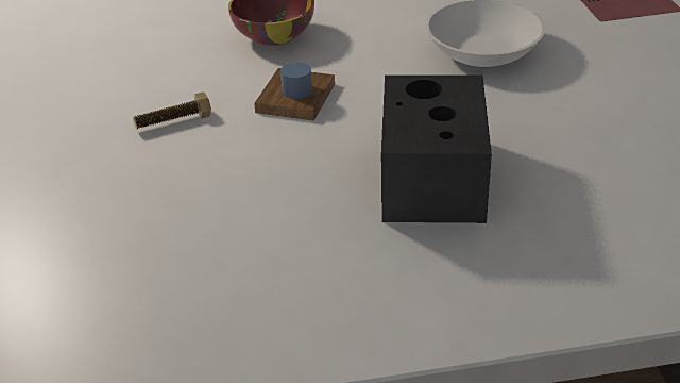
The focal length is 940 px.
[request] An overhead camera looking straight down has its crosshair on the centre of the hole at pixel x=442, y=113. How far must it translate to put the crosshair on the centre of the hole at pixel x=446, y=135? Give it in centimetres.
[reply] ~3 cm.
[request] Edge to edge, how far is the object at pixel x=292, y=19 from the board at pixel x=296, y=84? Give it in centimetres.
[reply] ~4 cm.
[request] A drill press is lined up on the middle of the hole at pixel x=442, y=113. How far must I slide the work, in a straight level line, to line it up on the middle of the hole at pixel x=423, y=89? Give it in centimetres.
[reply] ~4 cm.
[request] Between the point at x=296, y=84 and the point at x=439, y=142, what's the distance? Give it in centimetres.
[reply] ~18 cm.
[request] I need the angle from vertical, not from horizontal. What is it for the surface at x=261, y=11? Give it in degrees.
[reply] ~40°.
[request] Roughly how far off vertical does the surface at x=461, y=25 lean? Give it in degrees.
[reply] ~47°.
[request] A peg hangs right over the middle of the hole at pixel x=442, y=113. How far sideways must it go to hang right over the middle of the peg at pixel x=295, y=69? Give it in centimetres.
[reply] ~17 cm.
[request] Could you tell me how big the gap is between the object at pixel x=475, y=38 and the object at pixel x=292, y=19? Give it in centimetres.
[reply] ~11 cm.
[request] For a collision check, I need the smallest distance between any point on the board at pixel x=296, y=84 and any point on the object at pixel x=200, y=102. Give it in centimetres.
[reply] ~4 cm.
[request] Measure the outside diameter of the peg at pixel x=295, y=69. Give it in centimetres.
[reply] ~3 cm.
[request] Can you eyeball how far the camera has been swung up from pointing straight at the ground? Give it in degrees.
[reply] ~52°.
